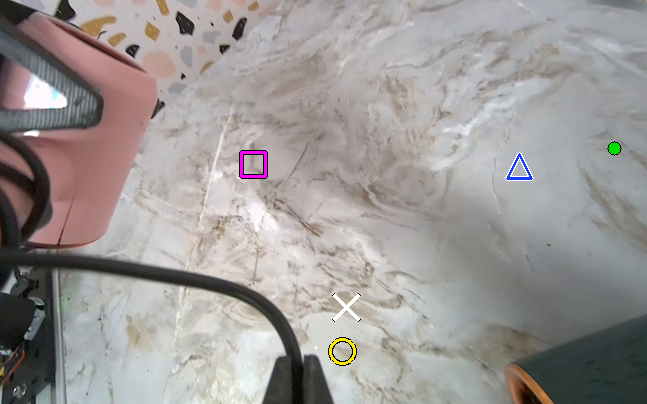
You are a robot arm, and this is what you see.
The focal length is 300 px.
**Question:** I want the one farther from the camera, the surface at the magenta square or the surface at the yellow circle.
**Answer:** the surface at the magenta square

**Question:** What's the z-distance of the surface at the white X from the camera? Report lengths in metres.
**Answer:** 0.268 metres

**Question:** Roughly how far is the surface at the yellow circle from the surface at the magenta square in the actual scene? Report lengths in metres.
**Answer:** 0.244 metres

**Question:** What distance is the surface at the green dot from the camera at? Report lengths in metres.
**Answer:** 0.264 metres

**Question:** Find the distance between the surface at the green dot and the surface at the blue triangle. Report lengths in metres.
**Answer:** 0.066 metres

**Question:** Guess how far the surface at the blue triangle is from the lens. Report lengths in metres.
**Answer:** 0.281 metres

